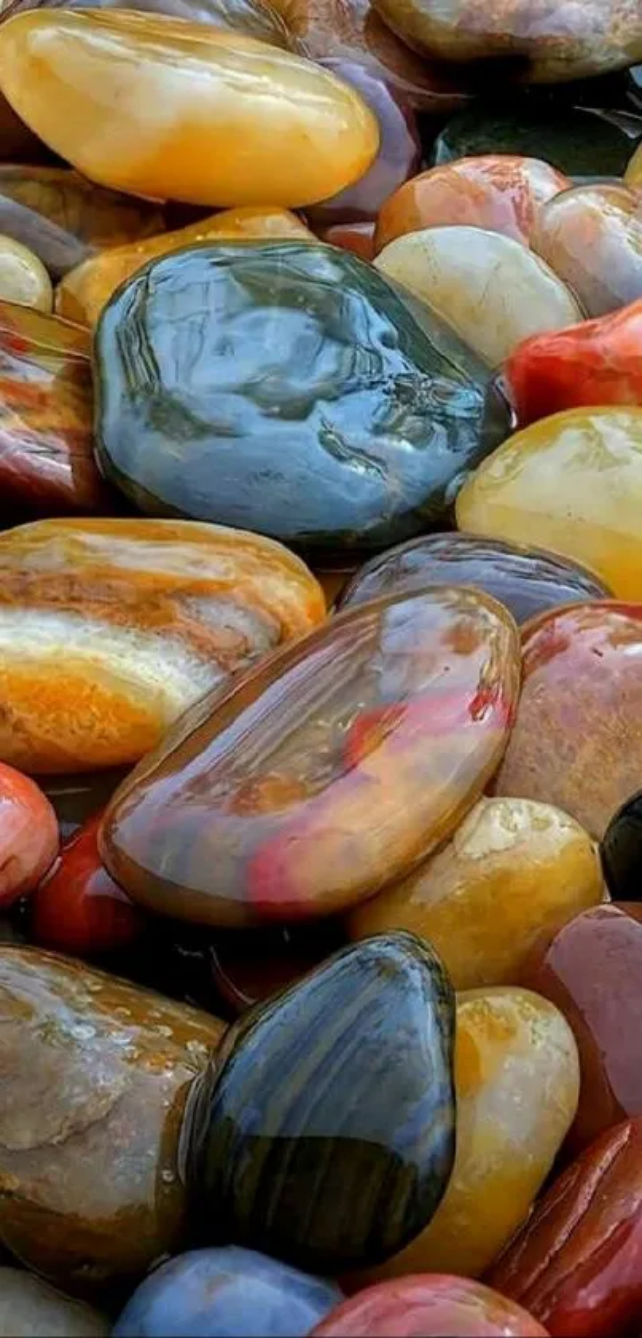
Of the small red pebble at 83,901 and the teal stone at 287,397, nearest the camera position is the small red pebble.
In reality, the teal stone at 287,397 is four centimetres wide.
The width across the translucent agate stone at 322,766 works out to three centimetres.
